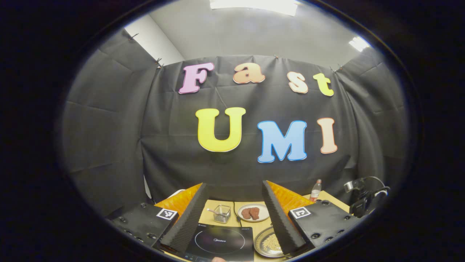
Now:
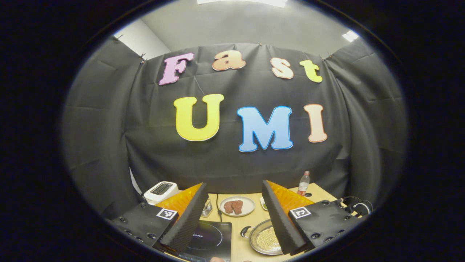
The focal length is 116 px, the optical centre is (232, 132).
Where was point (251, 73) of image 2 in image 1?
[270, 87]
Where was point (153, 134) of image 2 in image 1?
[173, 143]
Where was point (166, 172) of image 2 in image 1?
[184, 180]
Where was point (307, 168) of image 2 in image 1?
[319, 177]
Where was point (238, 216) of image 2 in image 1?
[255, 221]
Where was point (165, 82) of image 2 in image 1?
[185, 91]
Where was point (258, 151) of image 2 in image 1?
[275, 162]
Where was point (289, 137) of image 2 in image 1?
[304, 149]
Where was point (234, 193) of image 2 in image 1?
[251, 201]
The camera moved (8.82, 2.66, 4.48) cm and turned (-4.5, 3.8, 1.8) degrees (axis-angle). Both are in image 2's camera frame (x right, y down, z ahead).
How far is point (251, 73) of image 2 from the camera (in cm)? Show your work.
In image 1: (270, 87)
Lens distortion: too large to triangulate
Depth ≈ 72.8 cm
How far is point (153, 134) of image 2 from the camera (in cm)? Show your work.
In image 1: (173, 143)
Lens distortion: too large to triangulate
Depth ≈ 72.2 cm
